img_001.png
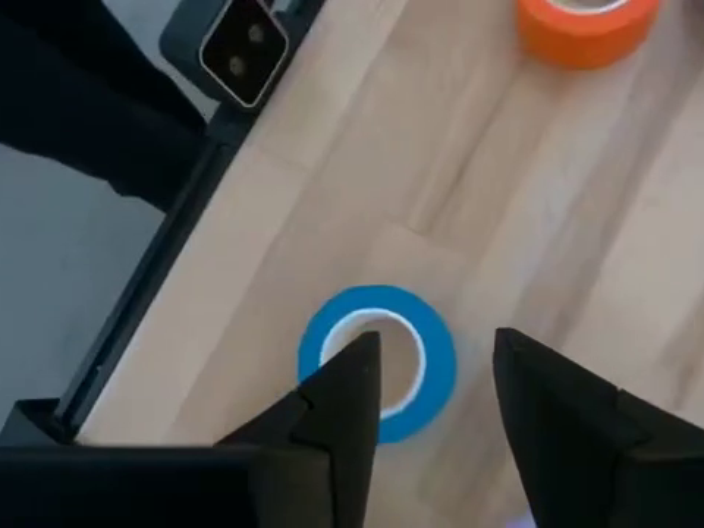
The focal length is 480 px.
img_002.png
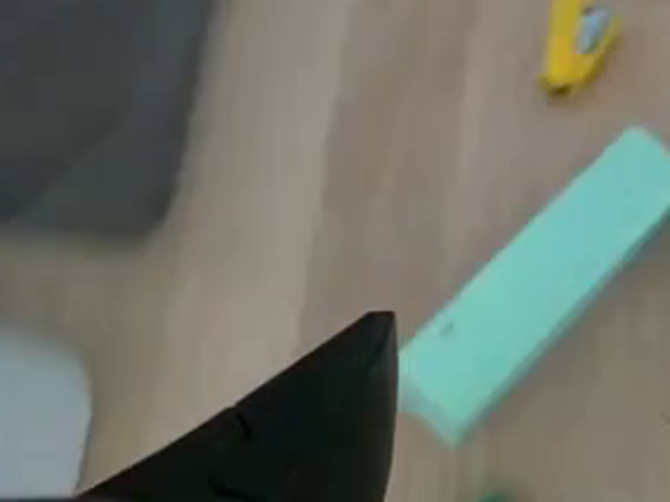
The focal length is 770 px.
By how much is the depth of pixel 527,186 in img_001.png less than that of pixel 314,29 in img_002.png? 9.0 cm
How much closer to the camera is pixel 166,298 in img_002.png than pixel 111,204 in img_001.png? 91.8 cm
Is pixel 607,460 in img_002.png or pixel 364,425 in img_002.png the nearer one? pixel 364,425 in img_002.png
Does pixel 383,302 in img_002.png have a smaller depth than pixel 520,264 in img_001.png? no
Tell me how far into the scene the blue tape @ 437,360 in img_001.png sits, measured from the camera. around 18.4 cm
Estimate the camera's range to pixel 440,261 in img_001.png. around 21.1 cm
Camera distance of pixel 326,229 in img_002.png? around 28.0 cm
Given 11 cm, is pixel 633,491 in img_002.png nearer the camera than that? no
